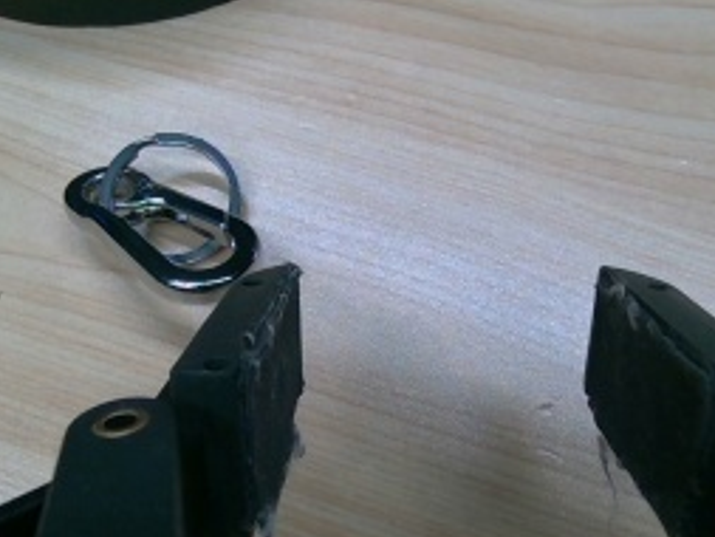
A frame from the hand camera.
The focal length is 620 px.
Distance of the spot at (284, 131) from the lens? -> Approx. 15.0cm
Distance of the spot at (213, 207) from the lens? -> Approx. 13.2cm
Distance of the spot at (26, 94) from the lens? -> Approx. 15.5cm
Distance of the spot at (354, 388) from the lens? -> Approx. 12.4cm
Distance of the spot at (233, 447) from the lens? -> Approx. 7.0cm
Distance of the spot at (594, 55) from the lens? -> Approx. 15.9cm
